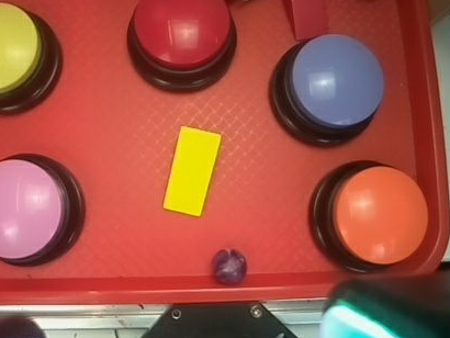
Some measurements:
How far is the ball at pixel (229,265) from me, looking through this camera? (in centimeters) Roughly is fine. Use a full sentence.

The camera is separated from the ball at pixel (229,265) by 26 cm.

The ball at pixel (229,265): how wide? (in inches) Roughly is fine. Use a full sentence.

The width of the ball at pixel (229,265) is 1 in.

